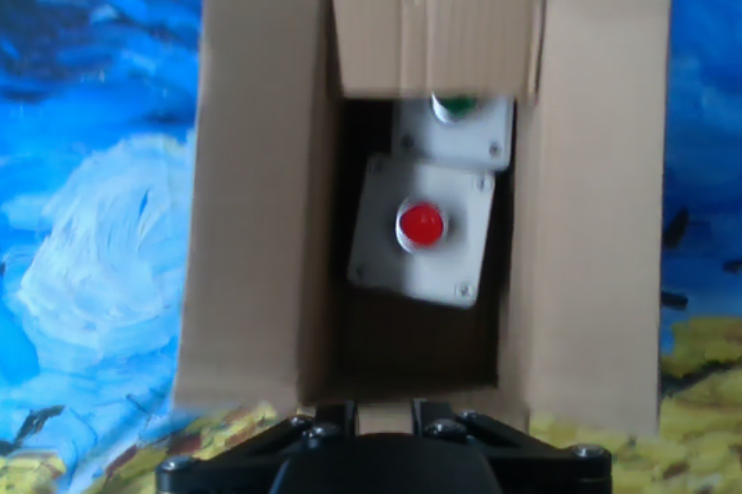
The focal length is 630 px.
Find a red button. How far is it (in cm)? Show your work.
Position in the image: (420, 222)
Edges: (408, 209), (439, 240)
Size in pixels = √((439 - 408)² + (240 - 209)²) = 44 px
Physical size ≈ 2.4 cm
Depth = focal length × physical size / size in pixels = 630 × 2.4 / 44 = 34.4 cm
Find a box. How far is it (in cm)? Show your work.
Position in the image: (294, 342)
Edges: (194, 200), (660, 214)
Size in pixels = √((660 - 194)² + (214 - 200)²) = 466 px
Physical size ≈ 20.1 cm
Depth = focal length × physical size / size in pixels = 630 × 20.1 / 466 = 27.2 cm
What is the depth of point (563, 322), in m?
0.280
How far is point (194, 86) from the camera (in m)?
0.447
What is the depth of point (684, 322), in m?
0.424
